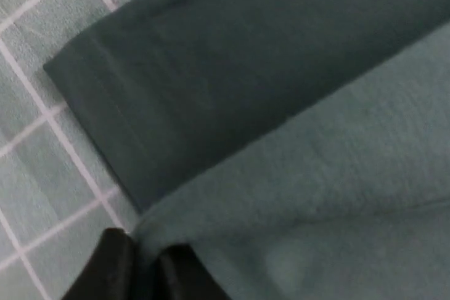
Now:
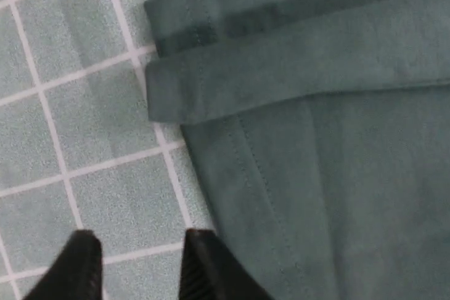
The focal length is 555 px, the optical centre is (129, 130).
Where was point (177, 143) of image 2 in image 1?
[113, 190]
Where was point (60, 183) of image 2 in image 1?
[18, 260]
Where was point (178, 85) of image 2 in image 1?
[97, 133]
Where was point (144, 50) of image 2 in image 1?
[57, 108]
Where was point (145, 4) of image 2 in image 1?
[45, 66]
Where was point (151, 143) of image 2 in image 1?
[90, 197]
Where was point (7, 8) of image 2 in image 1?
out of view
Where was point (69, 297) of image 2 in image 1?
on the gripper
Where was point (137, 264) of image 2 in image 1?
out of view
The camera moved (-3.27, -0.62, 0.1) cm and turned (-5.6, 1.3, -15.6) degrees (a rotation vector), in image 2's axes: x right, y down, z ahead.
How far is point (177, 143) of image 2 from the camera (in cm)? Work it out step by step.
Match in image 1: (113, 190)
Lens distortion: small
Corrected for the turn = (113, 190) rotated by (5.6, -1.3, 15.6) degrees = (92, 128)
Shift in x = 92 − 177 = -85 px
Pixels from centre = 92 − 129 = -37 px
Depth = (focal length × move right − pixels from centre × move ahead) / shift = (555 × (-3.27) − (-37) × 0.1) / (-85) = (-1814.85 − (-3.7)) / (-85) = -1811.15 / (-85) = 21.3 cm
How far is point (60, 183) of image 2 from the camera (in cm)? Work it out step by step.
Match in image 1: (18, 260)
Lens distortion: small
Corrected for the turn = (18, 260) rotated by (5.6, -1.3, 15.6) degrees = (-17, 169)
Shift in x = -17 − 60 = -77 px
Pixels from centre = -17 − 129 = -146 px
Depth = (focal length × move right − pixels from centre × move ahead) / shift = (555 × (-3.27) − (-146) × 0.1) / (-77) = (-1814.85 − (-14.6)) / (-77) = -1800.25 / (-77) = 23.4 cm
